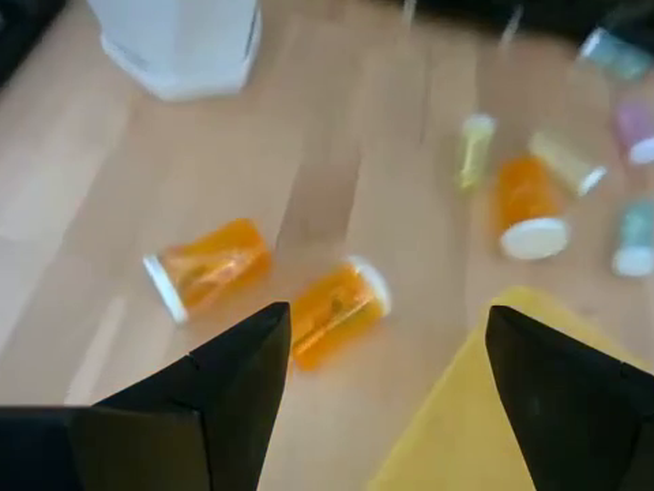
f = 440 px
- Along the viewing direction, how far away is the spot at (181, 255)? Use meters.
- ~0.264 meters
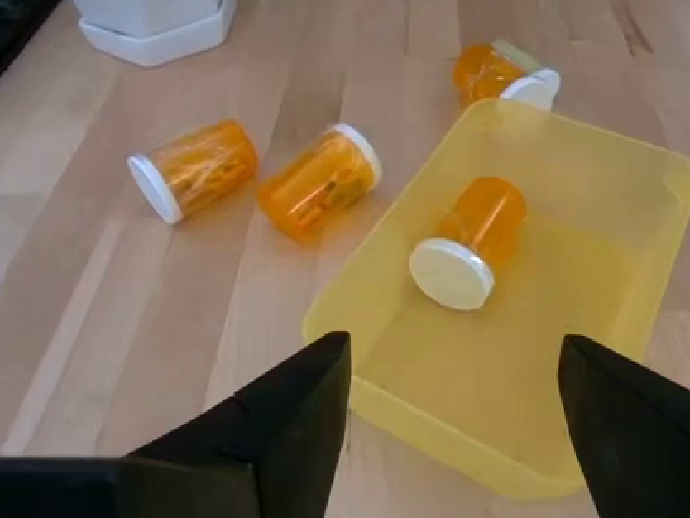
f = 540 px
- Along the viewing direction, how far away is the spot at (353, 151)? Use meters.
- ~0.324 meters
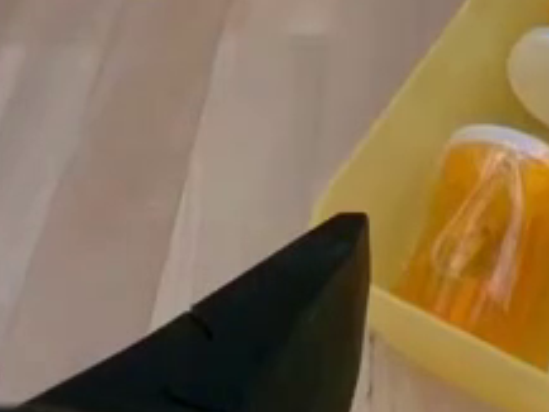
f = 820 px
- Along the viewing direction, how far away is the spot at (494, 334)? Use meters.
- ~0.231 meters
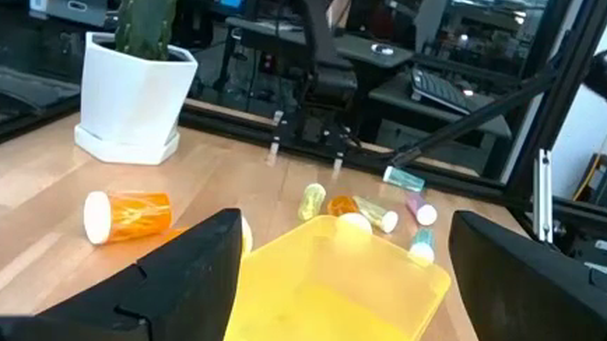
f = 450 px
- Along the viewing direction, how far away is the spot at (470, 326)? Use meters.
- ~0.431 meters
